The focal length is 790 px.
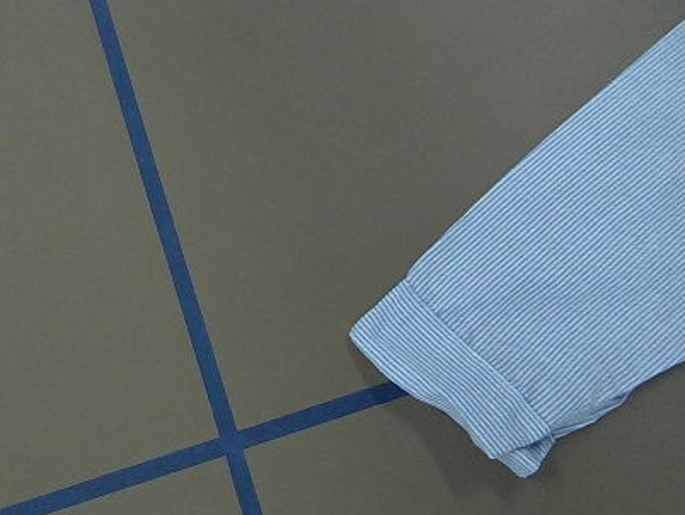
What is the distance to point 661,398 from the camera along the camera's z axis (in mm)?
444

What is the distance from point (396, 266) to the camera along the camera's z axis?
444 mm

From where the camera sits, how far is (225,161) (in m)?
0.445

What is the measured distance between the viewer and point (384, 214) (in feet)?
1.466

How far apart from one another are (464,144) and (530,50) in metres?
0.068

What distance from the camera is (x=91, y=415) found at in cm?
42.5

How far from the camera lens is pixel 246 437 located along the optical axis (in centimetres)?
42.8

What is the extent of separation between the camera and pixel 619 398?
440mm

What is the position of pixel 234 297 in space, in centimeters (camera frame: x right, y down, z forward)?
(-6.0, 2.2, 43.7)

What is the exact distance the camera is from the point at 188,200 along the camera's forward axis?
44.2 centimetres

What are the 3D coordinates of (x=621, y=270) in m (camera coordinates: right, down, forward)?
(0.151, 0.006, 0.448)

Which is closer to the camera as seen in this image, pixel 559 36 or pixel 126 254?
pixel 126 254

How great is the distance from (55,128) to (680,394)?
374mm

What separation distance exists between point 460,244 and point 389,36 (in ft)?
0.418

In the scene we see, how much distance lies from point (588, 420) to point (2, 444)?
12.32 inches

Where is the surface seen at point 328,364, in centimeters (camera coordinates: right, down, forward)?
(-0.8, 5.8, 43.6)

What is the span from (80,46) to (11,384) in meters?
0.197

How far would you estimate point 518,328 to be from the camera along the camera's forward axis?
44.1 centimetres

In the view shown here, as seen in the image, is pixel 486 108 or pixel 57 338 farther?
pixel 486 108

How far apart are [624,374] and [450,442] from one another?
0.321 ft
